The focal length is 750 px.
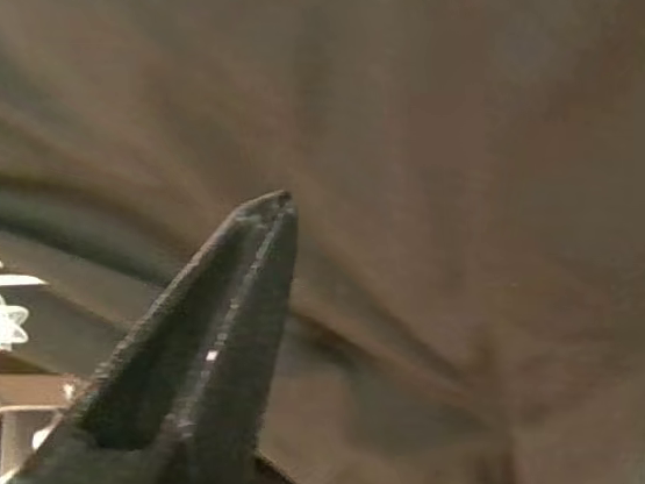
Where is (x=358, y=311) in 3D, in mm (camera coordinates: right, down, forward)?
(9, 16, 174)

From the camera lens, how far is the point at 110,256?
8.09 inches

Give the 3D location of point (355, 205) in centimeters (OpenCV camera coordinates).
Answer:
(0.7, -0.8, 15.5)

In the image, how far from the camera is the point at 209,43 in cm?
15.2

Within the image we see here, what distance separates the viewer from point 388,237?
0.154 m

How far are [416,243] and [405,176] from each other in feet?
0.052

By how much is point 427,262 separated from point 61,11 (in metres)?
0.092

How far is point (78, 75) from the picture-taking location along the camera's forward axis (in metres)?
0.175

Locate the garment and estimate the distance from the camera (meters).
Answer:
(438, 29), 0.120 meters

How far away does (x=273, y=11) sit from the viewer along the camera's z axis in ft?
0.459

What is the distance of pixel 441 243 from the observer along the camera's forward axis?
5.75 inches

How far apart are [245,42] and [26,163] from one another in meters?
0.082

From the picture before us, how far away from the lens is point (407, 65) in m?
0.128

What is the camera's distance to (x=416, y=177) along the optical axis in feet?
0.459
